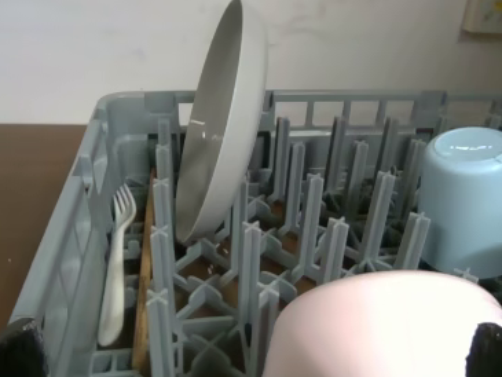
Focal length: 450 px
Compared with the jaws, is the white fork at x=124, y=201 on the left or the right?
For the white fork, it's left.
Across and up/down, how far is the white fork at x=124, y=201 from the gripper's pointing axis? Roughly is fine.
It's 12 cm left and 11 cm down in the gripper's frame.
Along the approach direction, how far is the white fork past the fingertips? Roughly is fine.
27 cm forward.
